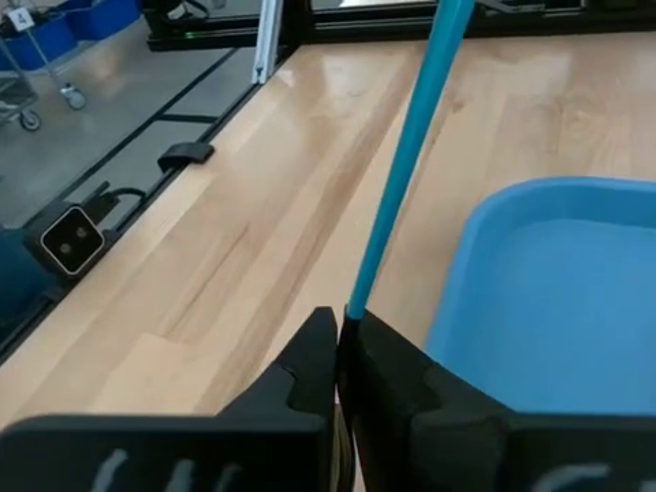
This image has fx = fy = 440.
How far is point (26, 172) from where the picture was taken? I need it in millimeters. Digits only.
1890
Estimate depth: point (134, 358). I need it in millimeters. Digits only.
269
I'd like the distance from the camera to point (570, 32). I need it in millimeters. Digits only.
462
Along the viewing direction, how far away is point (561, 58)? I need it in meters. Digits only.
0.433
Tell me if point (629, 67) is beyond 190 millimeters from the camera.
yes
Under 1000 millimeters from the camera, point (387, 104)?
yes
